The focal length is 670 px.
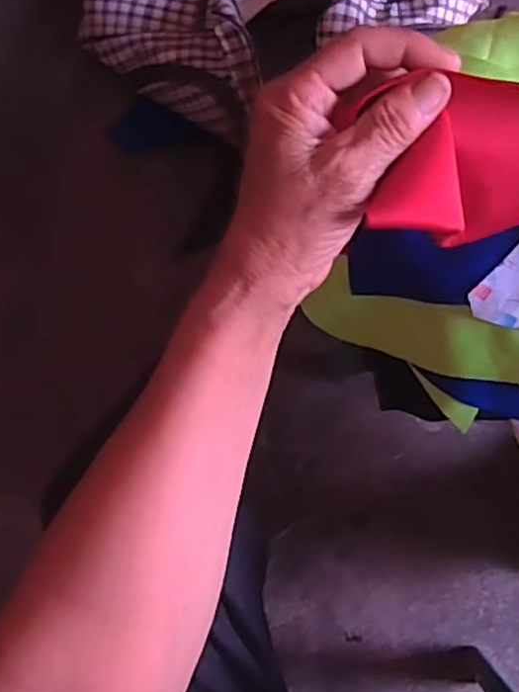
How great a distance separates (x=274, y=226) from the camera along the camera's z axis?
0.884ft

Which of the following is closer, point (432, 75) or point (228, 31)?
point (432, 75)

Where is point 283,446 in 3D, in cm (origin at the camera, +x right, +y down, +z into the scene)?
(2.9, 11.3, 76.8)

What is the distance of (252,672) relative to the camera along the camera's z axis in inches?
14.15

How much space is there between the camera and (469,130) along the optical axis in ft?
0.911

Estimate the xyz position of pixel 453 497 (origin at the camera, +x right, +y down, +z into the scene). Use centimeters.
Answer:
(22.4, 17.4, 76.0)

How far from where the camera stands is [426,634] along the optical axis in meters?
0.744

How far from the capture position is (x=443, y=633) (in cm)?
74.6

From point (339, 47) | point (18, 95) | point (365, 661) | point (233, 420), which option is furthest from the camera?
point (18, 95)

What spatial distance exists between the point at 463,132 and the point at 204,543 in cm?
21.1

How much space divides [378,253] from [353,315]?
5.5cm

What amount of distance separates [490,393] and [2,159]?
67.7cm

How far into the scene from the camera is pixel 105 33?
74.1 cm

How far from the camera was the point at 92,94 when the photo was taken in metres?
0.874

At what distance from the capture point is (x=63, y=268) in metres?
0.933

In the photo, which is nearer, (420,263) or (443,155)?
(443,155)

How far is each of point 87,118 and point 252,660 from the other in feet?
2.386

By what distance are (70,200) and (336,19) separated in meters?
0.423

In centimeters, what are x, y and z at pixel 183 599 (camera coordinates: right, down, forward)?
(-3.1, 10.8, 29.8)

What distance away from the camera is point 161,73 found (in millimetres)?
703

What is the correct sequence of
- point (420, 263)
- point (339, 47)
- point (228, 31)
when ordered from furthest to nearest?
point (228, 31), point (420, 263), point (339, 47)

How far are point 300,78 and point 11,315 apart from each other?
73.3cm

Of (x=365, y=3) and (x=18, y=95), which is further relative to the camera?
(x=18, y=95)
